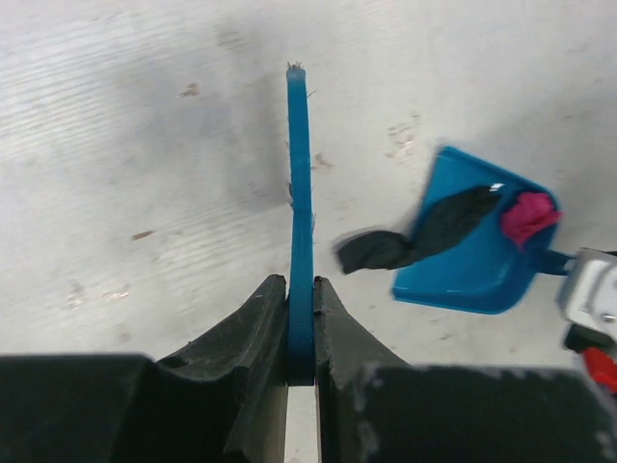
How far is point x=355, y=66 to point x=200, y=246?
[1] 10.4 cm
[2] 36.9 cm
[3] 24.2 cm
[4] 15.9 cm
[4] 15.9 cm
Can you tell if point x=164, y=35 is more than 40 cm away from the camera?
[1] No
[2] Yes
[1] No
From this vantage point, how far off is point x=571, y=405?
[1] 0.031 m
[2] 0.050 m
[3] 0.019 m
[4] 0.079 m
[1] 0.031 m
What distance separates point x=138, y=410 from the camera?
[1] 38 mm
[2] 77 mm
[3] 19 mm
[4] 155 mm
[1] 38 mm
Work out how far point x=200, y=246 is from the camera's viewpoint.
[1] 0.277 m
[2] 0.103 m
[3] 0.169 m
[1] 0.277 m
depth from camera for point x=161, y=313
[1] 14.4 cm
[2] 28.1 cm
[2] 28.1 cm
